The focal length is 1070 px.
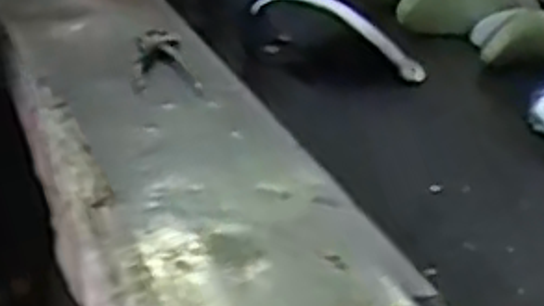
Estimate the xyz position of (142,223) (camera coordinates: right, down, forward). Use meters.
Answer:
(-0.107, 0.058, 0.888)

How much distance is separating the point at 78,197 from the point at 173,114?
0.190 m

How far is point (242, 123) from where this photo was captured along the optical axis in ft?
3.557

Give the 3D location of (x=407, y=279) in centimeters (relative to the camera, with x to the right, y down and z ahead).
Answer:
(10.7, 10.0, 83.5)

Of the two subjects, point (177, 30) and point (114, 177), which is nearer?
point (114, 177)

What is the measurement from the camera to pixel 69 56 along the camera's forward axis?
125.6 cm

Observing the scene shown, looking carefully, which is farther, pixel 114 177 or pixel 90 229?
pixel 114 177

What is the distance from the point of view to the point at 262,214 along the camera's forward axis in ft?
3.124

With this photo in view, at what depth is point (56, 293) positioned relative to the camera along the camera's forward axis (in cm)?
187.2

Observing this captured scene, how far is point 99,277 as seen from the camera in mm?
833

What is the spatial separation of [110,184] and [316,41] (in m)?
0.498

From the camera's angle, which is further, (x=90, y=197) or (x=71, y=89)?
(x=71, y=89)

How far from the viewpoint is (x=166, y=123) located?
1.070m

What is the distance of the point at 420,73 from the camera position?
143.9 cm

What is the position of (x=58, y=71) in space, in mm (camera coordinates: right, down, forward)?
(-240, -92, 1214)

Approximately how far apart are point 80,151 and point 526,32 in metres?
0.736

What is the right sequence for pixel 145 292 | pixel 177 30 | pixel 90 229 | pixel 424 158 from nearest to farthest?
pixel 145 292, pixel 90 229, pixel 424 158, pixel 177 30

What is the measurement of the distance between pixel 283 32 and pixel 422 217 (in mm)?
417

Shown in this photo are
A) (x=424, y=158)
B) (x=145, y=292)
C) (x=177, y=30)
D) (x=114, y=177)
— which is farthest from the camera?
(x=177, y=30)

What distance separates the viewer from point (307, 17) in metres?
1.362

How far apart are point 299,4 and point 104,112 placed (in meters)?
0.322

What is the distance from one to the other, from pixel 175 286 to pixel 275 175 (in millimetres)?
227

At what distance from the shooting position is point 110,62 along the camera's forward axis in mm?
1251
